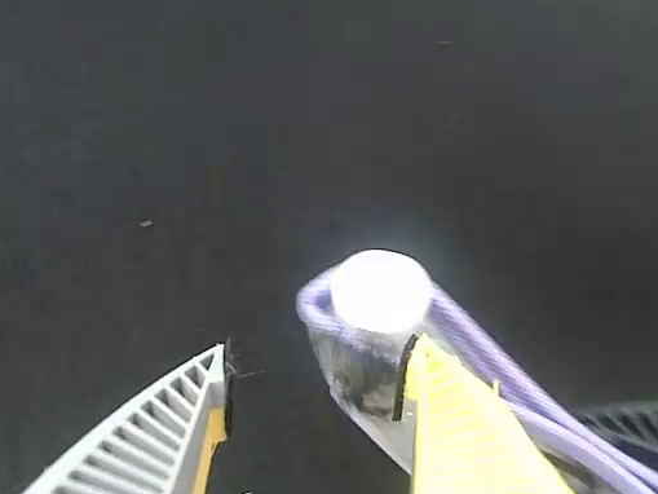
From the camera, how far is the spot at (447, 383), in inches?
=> Roughly 4.4 inches from the viewpoint.
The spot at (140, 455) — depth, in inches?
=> Roughly 3.7 inches from the viewpoint.
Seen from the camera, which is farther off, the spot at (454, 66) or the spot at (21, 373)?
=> I'd go with the spot at (454, 66).
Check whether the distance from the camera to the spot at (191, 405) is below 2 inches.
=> nope
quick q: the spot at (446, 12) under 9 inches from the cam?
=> nope
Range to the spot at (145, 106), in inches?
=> 15.5 inches, roughly.
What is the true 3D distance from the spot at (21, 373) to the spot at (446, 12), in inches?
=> Straight line: 15.3 inches.
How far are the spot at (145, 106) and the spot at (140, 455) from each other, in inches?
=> Approximately 13.4 inches.
